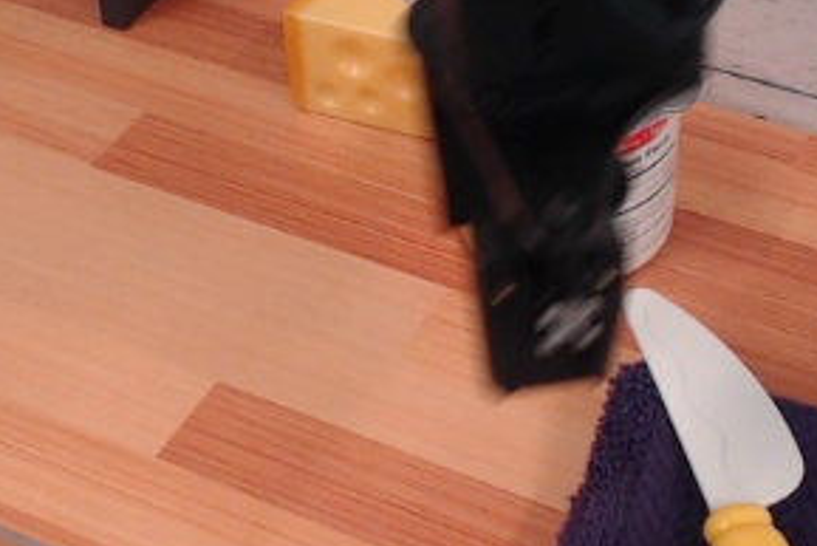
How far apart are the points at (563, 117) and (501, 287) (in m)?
0.03
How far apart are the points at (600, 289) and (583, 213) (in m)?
0.03
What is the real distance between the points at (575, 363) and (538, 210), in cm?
6.0
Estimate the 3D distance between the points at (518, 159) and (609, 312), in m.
0.04
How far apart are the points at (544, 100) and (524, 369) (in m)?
0.06
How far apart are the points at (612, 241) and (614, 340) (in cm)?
3.0
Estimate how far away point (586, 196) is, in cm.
30.5
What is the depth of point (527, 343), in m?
0.35
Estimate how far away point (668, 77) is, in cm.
32.5
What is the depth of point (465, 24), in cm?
31.0
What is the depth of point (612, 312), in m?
0.33
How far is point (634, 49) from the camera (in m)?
0.32
